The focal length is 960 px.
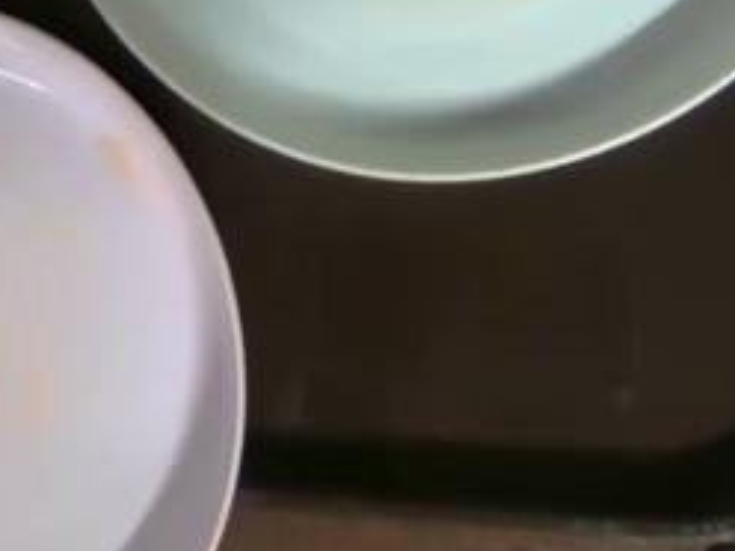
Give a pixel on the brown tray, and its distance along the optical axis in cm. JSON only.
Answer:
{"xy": [564, 359], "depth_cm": 23.2}

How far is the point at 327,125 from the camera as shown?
0.727 feet

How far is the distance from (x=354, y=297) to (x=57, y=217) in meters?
0.076

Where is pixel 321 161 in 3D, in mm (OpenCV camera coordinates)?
(-11, -25, 211)

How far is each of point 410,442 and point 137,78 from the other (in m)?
0.113

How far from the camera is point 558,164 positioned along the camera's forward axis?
8.94 inches

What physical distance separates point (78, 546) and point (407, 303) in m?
0.105

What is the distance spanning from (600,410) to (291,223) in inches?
3.34

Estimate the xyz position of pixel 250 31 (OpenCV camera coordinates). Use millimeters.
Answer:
(-28, -58, 224)

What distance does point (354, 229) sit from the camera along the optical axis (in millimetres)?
235

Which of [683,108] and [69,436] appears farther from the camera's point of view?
[69,436]

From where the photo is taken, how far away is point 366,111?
226 mm

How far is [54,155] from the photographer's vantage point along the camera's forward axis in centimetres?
23.0

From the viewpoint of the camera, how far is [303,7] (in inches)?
8.87

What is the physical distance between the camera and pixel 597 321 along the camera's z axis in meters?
0.231

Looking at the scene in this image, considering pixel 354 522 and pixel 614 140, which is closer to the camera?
pixel 614 140

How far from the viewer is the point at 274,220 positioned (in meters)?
0.237
